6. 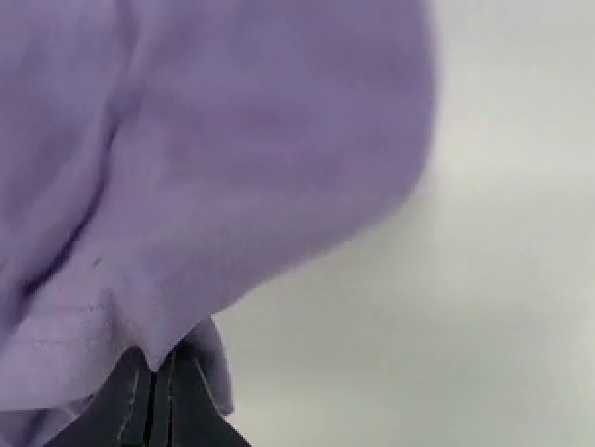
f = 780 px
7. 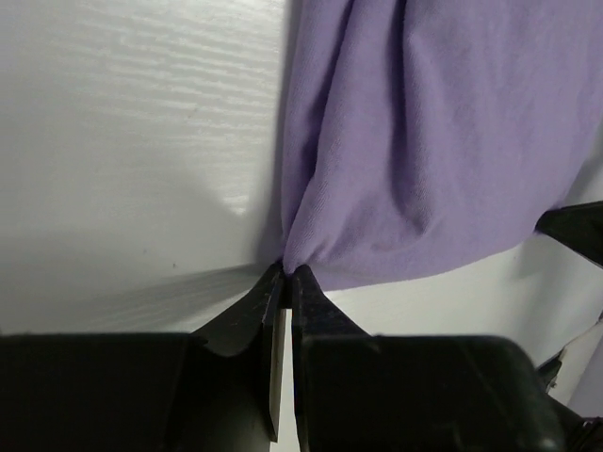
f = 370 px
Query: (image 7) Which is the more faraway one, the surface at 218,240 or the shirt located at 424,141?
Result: The shirt located at 424,141.
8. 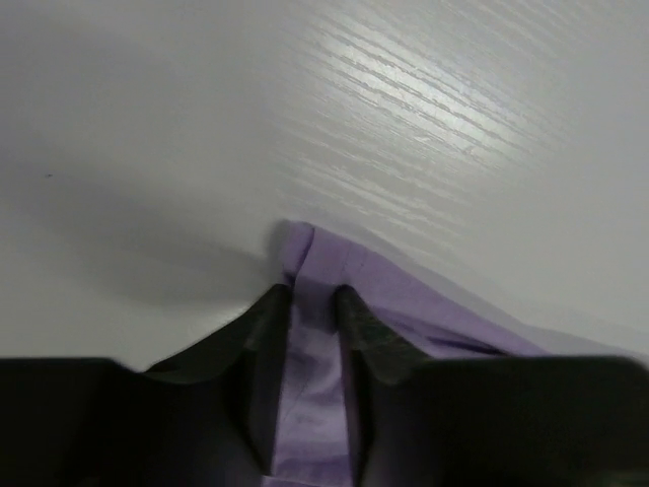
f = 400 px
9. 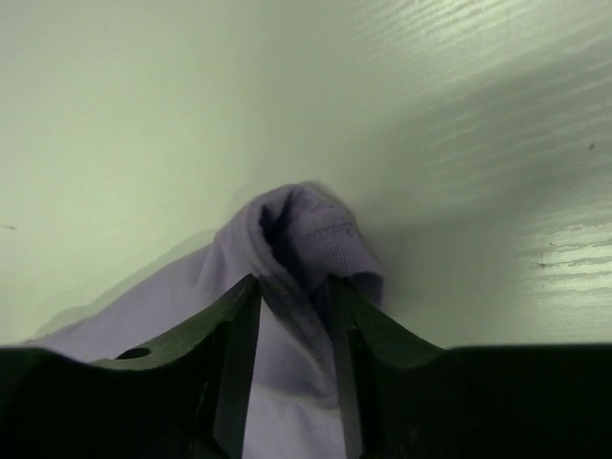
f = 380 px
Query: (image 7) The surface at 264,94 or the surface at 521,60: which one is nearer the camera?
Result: The surface at 264,94.
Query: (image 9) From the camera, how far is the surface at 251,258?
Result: About 5.6 in.
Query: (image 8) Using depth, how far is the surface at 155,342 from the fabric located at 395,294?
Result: About 3.7 in.
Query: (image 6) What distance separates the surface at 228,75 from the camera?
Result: About 11.4 in.
